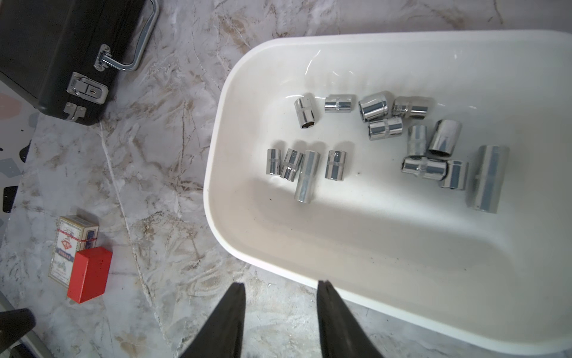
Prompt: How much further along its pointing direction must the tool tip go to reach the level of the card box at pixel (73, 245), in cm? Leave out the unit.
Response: 15.5

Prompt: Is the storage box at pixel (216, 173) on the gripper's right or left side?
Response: left

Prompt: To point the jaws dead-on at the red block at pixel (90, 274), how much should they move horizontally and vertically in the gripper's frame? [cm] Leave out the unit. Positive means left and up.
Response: [26.1, -14.2]

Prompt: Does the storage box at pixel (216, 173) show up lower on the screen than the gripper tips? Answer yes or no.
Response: No.

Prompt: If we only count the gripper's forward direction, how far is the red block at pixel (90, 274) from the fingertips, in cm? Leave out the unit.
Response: 12.4

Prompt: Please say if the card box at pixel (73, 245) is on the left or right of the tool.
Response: left

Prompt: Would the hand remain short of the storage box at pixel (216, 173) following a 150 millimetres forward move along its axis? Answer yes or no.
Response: No.

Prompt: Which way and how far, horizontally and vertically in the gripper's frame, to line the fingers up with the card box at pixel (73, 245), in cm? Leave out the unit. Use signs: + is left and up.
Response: [30.5, -12.4]

